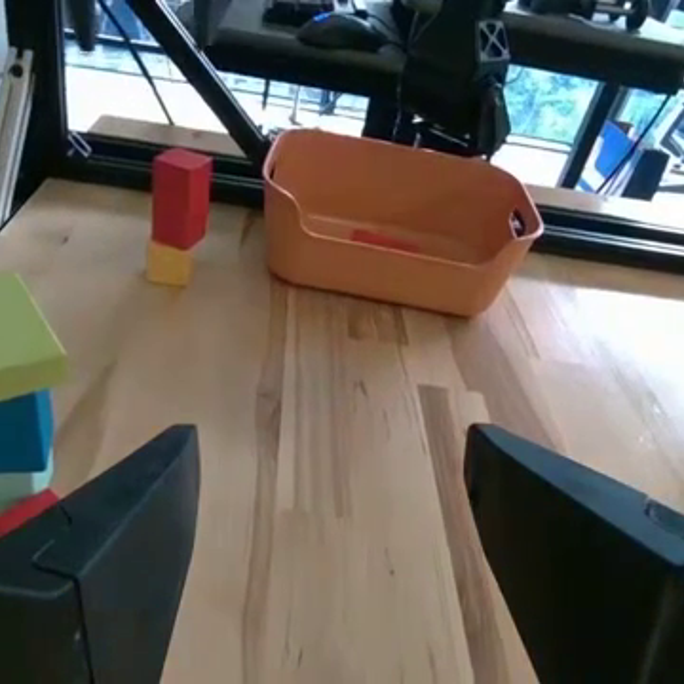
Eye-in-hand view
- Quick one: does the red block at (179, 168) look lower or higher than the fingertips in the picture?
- Higher.
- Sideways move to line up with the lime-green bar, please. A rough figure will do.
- 11 cm to the left.
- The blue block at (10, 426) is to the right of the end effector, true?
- No.
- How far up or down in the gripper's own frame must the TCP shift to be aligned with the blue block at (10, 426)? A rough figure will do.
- 6 cm down.
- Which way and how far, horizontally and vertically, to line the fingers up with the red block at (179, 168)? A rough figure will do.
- 8 cm to the left, 2 cm up.
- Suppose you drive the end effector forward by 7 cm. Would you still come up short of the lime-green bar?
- Yes.
